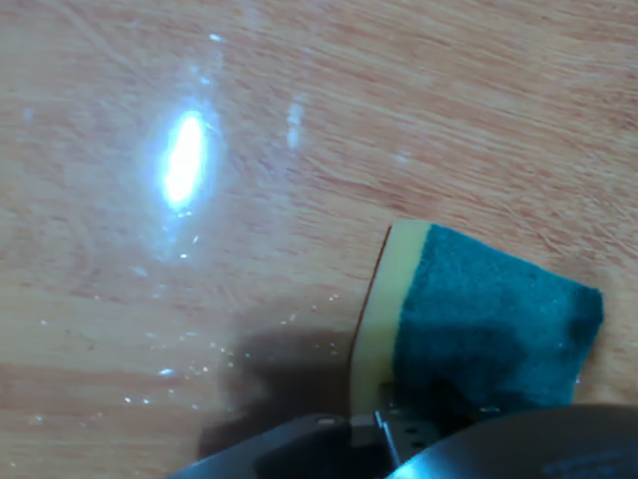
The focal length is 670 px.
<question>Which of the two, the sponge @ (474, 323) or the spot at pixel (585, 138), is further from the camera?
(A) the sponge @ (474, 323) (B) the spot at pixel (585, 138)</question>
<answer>(B)</answer>
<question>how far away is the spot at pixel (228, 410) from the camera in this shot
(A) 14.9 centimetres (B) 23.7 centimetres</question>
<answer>(B)</answer>
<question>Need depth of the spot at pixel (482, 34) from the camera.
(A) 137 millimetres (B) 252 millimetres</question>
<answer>(B)</answer>
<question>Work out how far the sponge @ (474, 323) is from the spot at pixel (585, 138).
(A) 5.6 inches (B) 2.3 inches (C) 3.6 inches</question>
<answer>(C)</answer>
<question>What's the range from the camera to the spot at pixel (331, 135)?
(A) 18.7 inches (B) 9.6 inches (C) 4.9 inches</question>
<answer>(B)</answer>
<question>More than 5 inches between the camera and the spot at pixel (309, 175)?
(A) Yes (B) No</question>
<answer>(A)</answer>
